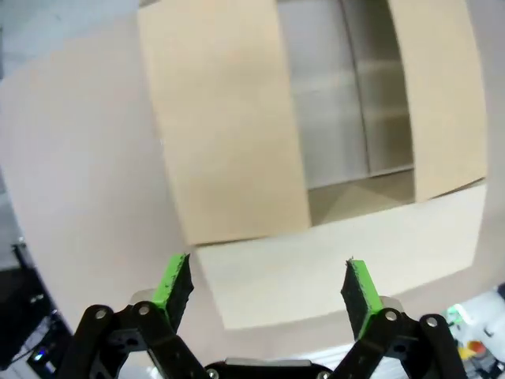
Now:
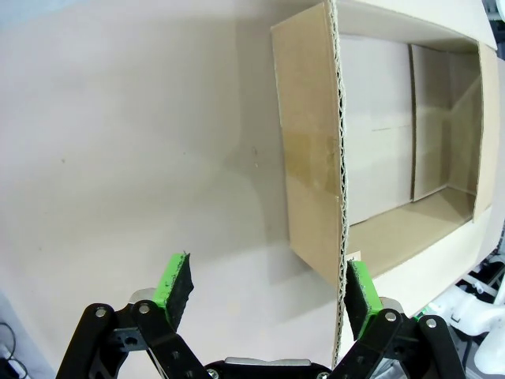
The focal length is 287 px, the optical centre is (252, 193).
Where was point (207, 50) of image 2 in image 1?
[111, 62]
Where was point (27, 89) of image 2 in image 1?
[22, 108]
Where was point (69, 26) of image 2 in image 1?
[37, 66]
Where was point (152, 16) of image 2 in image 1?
[77, 49]
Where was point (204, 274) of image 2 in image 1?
[131, 230]
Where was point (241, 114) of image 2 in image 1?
[139, 103]
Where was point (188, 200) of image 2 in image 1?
[111, 171]
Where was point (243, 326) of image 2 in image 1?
hidden
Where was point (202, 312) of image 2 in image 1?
[136, 263]
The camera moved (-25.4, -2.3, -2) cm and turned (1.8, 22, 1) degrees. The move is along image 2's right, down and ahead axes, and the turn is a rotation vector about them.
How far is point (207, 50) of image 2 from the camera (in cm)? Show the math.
Match in image 1: (111, 62)
Lens distortion: too large to triangulate
Depth ≈ 25.1 cm
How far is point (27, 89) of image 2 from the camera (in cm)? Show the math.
Match in image 1: (22, 108)
Lens distortion: too large to triangulate
Depth ≈ 19.4 cm
